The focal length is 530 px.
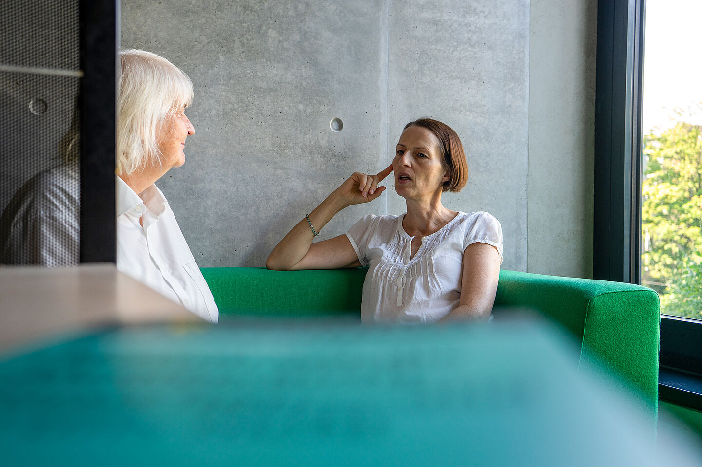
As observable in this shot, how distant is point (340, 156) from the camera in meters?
2.07

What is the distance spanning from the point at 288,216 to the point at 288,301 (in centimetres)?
37

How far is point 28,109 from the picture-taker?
0.28m

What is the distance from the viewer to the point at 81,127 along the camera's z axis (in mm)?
265

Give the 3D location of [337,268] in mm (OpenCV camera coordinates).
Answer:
(-50, 130, 1953)

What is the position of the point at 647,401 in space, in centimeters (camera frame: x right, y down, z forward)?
(76, 43, 134)

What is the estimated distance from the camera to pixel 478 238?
166cm

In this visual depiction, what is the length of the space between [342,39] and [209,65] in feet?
1.76

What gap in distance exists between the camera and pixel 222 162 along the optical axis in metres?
1.91

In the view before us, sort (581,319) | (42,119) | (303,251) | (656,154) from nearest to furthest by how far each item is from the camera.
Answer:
(42,119) → (581,319) → (303,251) → (656,154)

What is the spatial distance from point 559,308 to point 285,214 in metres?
1.05

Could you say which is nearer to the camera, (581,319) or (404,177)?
(581,319)

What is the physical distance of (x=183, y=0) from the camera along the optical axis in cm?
183

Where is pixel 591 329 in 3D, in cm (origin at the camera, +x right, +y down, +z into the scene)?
(58, 23, 126)

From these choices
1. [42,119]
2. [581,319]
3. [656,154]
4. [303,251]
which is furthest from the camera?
[656,154]

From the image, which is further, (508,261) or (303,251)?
(508,261)

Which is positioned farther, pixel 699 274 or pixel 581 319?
pixel 699 274

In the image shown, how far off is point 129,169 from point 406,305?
0.89m

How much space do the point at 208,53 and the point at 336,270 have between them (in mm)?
898

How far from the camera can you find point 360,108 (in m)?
2.10

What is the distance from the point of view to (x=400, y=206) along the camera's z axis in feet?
7.16

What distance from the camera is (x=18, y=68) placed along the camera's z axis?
0.28 meters

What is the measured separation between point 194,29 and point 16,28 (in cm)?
174
